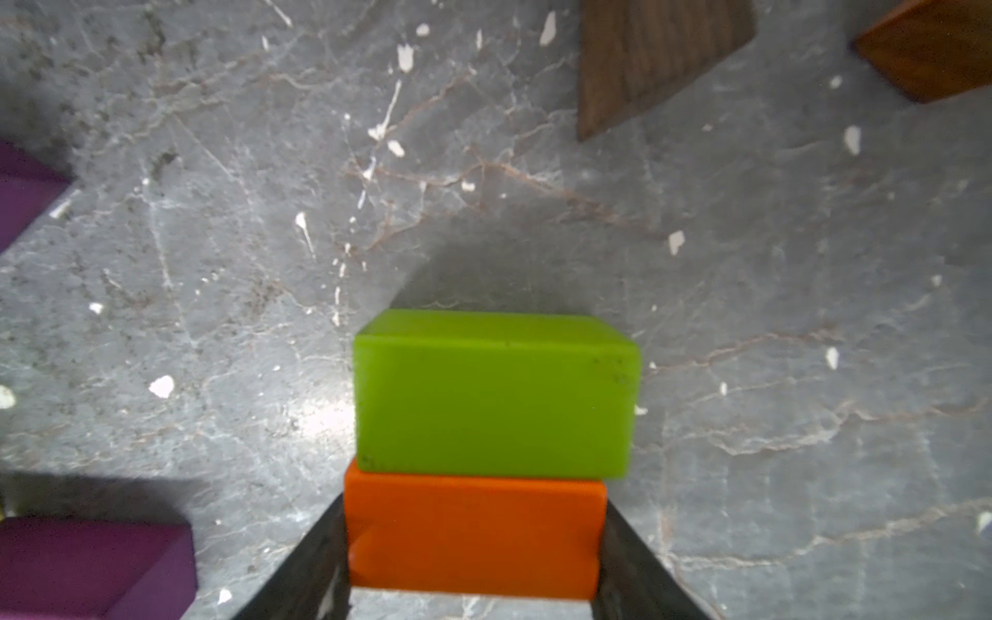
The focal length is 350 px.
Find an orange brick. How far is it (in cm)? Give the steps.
Position in the image: (473, 536)
Edge pixels: (346, 522), (600, 545)
Size in the image = sqrt((600 - 346)**2 + (545 - 522)**2) = 255 px
Actual size ~ 5.7 cm
Depth = focal length * actual size / size in the image = 350 * 5.7 / 255 = 7.8 cm
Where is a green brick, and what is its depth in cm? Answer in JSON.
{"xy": [494, 392], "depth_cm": 7.2}
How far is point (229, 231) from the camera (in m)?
0.095
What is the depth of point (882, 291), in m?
0.099
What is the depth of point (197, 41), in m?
0.086
